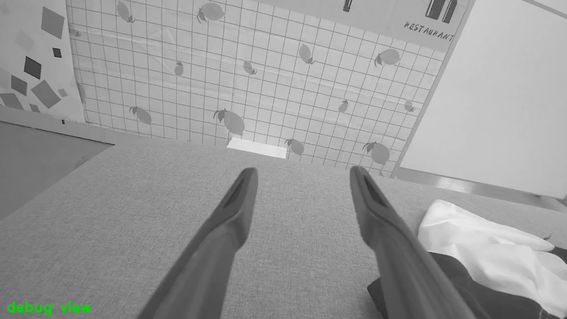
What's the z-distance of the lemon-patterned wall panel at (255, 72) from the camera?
That's 0.843 metres.

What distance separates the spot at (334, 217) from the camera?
Estimated at 0.319 metres.

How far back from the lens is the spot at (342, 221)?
The depth is 0.315 metres.

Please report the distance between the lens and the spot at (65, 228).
Close to 0.250 metres.

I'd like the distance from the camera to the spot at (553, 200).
About 1.291 metres from the camera.

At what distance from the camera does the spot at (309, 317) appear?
Its depth is about 0.205 metres.

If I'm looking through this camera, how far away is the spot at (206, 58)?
0.829 metres or so.

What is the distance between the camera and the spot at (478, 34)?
About 0.917 metres from the camera.

